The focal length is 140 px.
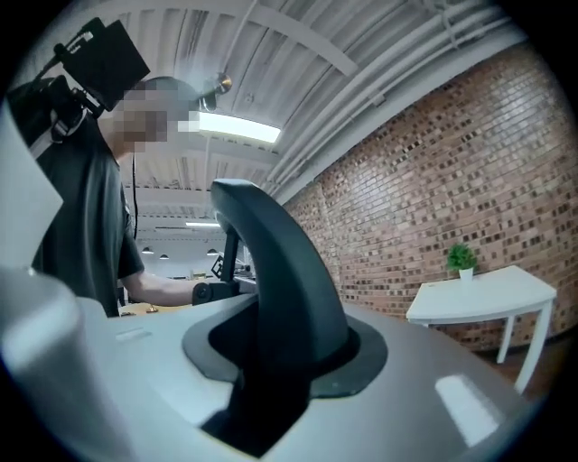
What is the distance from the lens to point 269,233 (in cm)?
6.6

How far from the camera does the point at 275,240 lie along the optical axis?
0.065 metres
